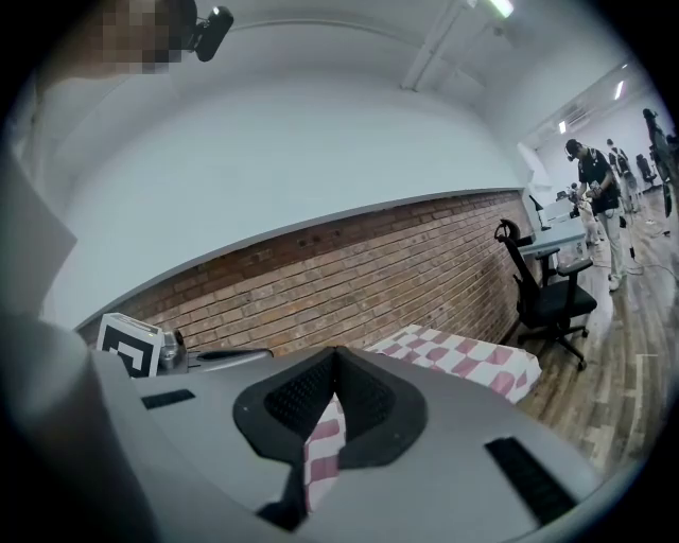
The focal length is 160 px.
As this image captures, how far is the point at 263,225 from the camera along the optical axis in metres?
0.632

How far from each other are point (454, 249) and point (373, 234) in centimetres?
63.4

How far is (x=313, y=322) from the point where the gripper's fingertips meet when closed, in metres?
0.687

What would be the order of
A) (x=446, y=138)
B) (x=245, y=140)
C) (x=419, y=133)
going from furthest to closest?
(x=446, y=138), (x=419, y=133), (x=245, y=140)

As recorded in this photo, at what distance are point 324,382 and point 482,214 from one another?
1778 mm

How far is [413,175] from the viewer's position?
83.9 centimetres

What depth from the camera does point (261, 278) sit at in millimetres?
733

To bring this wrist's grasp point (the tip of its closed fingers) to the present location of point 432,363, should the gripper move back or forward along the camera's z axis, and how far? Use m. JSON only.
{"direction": "forward", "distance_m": 0.353}

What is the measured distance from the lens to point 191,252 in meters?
0.551

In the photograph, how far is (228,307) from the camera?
68.0cm

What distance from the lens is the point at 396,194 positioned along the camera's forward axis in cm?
78.7

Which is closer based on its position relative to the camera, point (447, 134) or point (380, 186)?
point (380, 186)

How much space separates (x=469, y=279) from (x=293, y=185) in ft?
4.233

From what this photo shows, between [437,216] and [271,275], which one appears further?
[437,216]

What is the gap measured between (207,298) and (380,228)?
3.279 ft

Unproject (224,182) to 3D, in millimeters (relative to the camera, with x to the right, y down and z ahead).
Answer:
(-555, -415, 616)

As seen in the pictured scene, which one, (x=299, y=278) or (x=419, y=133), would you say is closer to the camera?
(x=299, y=278)

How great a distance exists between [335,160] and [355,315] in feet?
2.665

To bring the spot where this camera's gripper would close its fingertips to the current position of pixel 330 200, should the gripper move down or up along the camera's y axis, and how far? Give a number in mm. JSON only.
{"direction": "up", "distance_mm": 370}

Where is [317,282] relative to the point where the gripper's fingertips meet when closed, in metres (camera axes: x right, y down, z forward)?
(-0.104, 0.012, 0.676)

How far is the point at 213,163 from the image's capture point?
613mm

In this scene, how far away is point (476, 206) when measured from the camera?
114.5 cm

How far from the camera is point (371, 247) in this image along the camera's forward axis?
34.07 inches

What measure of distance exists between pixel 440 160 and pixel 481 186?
0.474m

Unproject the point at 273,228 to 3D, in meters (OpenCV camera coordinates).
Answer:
(-0.283, -0.173, 0.639)

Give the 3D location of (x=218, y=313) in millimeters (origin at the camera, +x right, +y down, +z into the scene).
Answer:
(-601, 216, 664)

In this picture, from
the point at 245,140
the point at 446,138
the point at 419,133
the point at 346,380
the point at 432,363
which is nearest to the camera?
the point at 346,380
